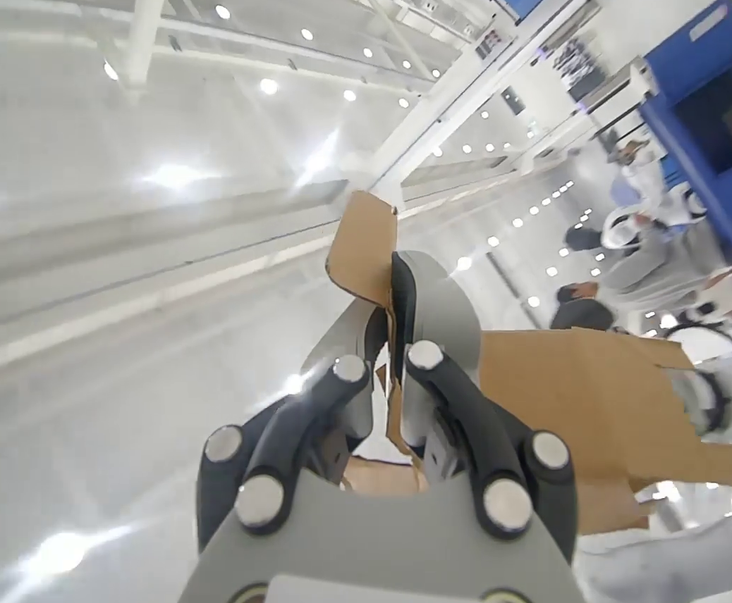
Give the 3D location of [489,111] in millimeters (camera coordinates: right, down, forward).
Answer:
(2515, -3794, 6214)

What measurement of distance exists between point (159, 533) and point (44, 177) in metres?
3.251

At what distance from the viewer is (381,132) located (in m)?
5.333

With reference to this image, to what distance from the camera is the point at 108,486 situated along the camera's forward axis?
8.698 feet

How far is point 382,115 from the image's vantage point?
551.5 cm

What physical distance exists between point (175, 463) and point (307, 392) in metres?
3.497

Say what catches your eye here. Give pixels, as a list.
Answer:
- carton (578, 384)

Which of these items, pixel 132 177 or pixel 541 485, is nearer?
pixel 541 485

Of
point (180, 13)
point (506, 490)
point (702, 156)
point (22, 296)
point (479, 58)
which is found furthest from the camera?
point (479, 58)

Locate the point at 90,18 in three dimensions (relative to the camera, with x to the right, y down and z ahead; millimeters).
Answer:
(-2883, -2918, 3012)

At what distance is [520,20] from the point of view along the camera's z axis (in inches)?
165.66

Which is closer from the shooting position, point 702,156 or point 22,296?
point 702,156

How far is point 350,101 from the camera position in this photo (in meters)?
5.225

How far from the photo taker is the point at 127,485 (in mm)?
2705

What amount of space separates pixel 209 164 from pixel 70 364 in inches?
96.22

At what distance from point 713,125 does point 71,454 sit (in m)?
4.156

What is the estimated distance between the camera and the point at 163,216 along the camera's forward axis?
11.506 feet

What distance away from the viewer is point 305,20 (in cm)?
461.1
